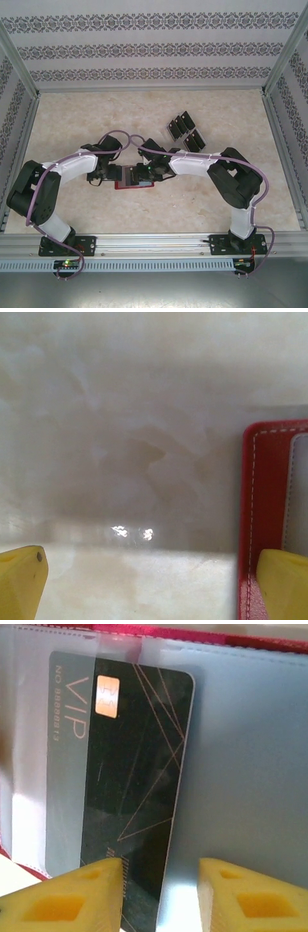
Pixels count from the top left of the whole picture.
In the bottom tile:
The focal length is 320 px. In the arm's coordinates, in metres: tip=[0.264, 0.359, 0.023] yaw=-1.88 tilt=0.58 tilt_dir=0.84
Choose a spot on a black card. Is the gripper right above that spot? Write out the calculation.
Black card: pixel (135, 775)
Going straight down, the gripper lands at: (166, 867)
Error right in the image ≈ -0.011 m
Error up in the image ≈ 0.028 m
Image right, in the arm's axes = (cos(yaw), sin(yaw)) = (cos(-1.88), sin(-1.88)) = (-0.304, -0.953)
Image up, in the arm's axes = (-sin(yaw), cos(yaw)) = (0.953, -0.304)
Move = error right × image right + error up × image up = -0.011 × (-0.304, -0.953) + 0.028 × (0.953, -0.304) = (0.030, 0.002) m
Target = tip + move = (0.264, 0.359) + (0.030, 0.002) = (0.294, 0.361) m
Distance to move = √(0.030² + 0.002²) = 0.030 m
Lined up (within 0.02 m)? 0.030 ≥ 0.02, so no
